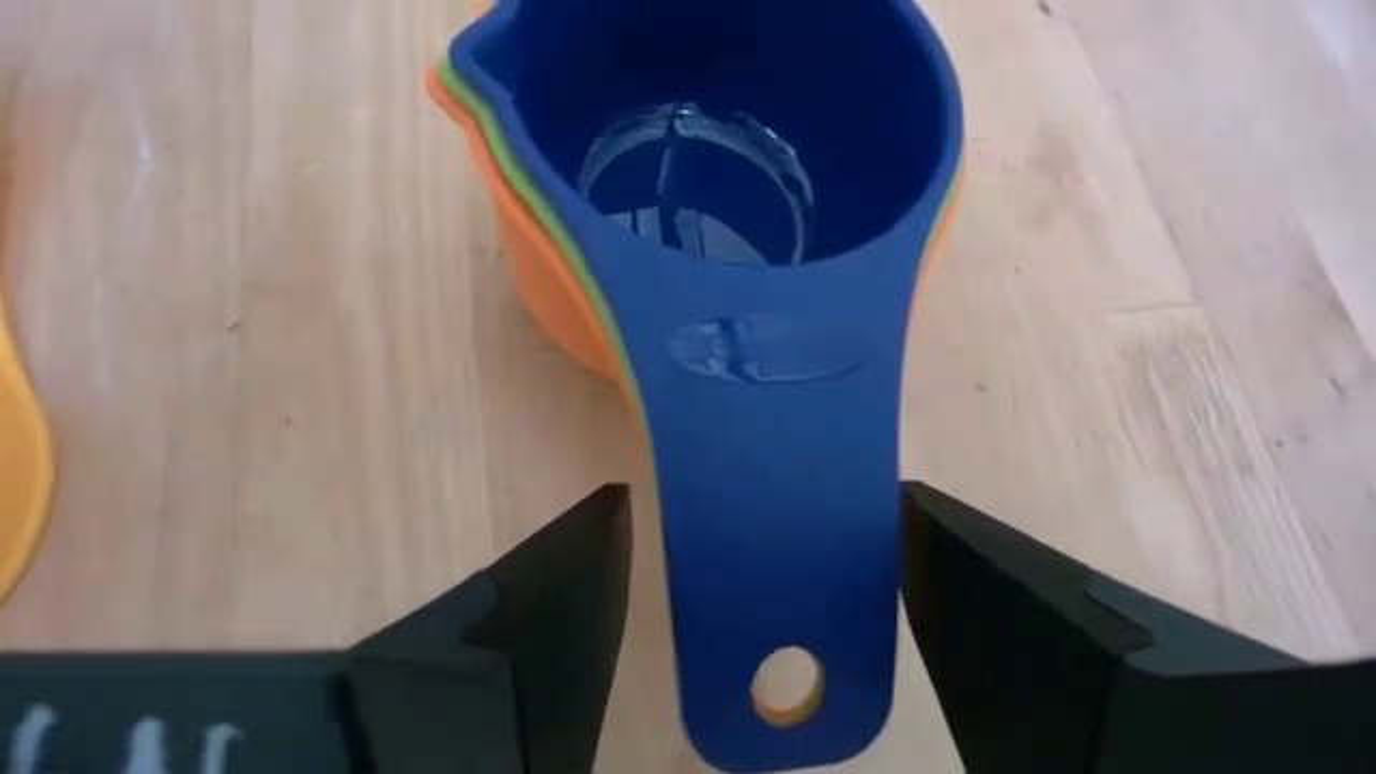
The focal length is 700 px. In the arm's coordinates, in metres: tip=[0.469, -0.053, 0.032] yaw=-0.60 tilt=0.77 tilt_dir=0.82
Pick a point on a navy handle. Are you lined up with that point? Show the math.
Navy handle: pixel (777, 474)
Where the gripper would land if lowered vertically: (757, 510)
Error right in the image ≈ -0.003 m
Error up in the image ≈ -0.001 m
Image right, in the arm's axes = (cos(yaw), sin(yaw)) = (cos(-0.60), sin(-0.60)) = (0.825, -0.565)
Image up, in the arm's axes = (-sin(yaw), cos(yaw)) = (0.565, 0.825)
Move = error right × image right + error up × image up = -0.003 × (0.825, -0.565) + (-0.001) × (0.565, 0.825) = (-0.003, 0.001) m
New position = tip + move = (0.469, -0.053) + (-0.003, 0.001) = (0.466, -0.052) m
Distance to move = √((-0.003)² + 0.001²) = 0.003 m
Lined up (within 0.02 m)? 0.003 < 0.02, so yes
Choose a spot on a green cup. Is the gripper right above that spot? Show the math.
Green cup: pixel (504, 158)
Where the gripper would land if lowered vertically: (757, 510)
Error right in the image ≈ -0.040 m
Error up in the image ≈ 0.041 m
Image right, in the arm's axes = (cos(yaw), sin(yaw)) = (cos(-0.60), sin(-0.60)) = (0.825, -0.565)
Image up, in the arm's axes = (-sin(yaw), cos(yaw)) = (0.565, 0.825)
Move = error right × image right + error up × image up = -0.040 × (0.825, -0.565) + 0.041 × (0.565, 0.825) = (-0.010, 0.056) m
New position = tip + move = (0.469, -0.053) + (-0.010, 0.056) = (0.459, 0.003) m
Distance to move = √((-0.010)² + 0.056²) = 0.057 m
Lined up (within 0.02 m)? 0.057 ≥ 0.02, so no
